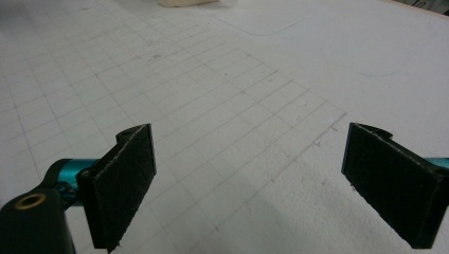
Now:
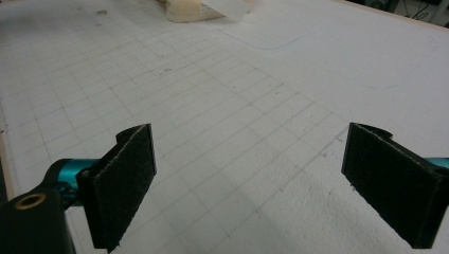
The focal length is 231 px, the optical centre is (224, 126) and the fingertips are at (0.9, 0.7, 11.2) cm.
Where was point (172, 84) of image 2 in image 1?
[161, 71]
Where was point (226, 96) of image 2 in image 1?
[217, 84]
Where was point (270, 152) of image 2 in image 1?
[262, 142]
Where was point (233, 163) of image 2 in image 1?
[223, 153]
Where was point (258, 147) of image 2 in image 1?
[250, 136]
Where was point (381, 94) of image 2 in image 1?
[378, 82]
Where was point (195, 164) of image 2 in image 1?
[183, 154]
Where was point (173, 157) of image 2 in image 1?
[160, 146]
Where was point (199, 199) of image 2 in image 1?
[187, 190]
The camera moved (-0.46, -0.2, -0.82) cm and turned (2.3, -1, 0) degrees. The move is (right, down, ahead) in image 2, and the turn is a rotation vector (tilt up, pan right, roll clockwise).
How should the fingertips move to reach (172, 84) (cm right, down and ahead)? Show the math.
Same point in image 1: (161, 71)
Lens distortion: small
Corrected for the turn = (161, 71) rotated by (-2.3, 1, 0) degrees = (166, 81)
Parallax in x = 166 - 172 = -6 px, too small to triangulate
Estimated depth ≈ 24.5 cm
Right of the camera = (x - centre x) * depth / focal length = (172 - 224) * 24.5 / 231 = -5.5 cm
Down from the camera = (y - centre y) * depth / focal length = (84 - 126) * 24.5 / 231 = -4.5 cm
From the fingertips = (right, down, depth) - fingertips = (-5.5, -4.5, 24.5) - (0.9, 0.7, 11.2) = (-6.4, -5.2, 13.3) cm
Would the fingertips close on that exact spot? no
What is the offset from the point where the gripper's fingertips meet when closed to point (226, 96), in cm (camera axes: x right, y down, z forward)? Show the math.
Same point in image 1: (217, 84)
Lens distortion: small
Corrected for the turn = (217, 84) rotated by (-2.3, 1, 0) degrees = (221, 94)
Parallax in x = 221 - 226 = -5 px, too small to triangulate
Estimated depth ≈ 22.9 cm
Right of the camera = (x - centre x) * depth / focal length = (226 - 224) * 22.9 / 231 = 0.2 cm
Down from the camera = (y - centre y) * depth / focal length = (96 - 126) * 22.9 / 231 = -3.0 cm
From the fingertips = (right, down, depth) - fingertips = (0.2, -3.0, 22.9) - (0.9, 0.7, 11.2) = (-0.7, -3.7, 11.7) cm
Would the fingertips close on that exact spot? no
